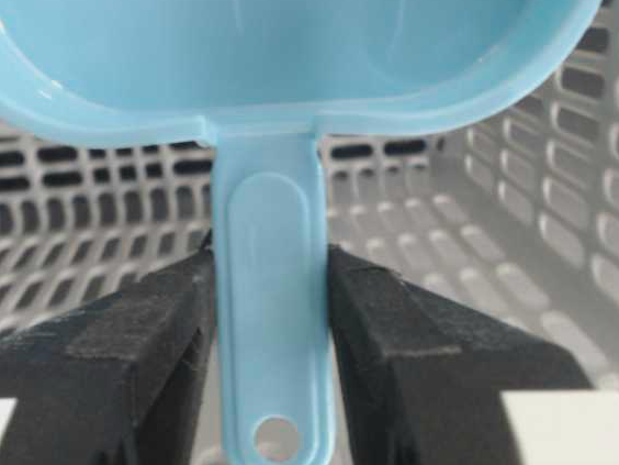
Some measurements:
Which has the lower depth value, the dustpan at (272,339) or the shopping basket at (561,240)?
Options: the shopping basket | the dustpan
the dustpan
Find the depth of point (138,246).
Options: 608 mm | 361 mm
361 mm
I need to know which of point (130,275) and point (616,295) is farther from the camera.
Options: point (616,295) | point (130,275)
point (130,275)
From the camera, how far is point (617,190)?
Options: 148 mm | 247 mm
247 mm
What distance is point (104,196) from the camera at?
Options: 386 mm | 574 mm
386 mm
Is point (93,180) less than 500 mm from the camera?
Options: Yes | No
Yes
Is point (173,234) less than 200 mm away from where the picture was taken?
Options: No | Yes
No
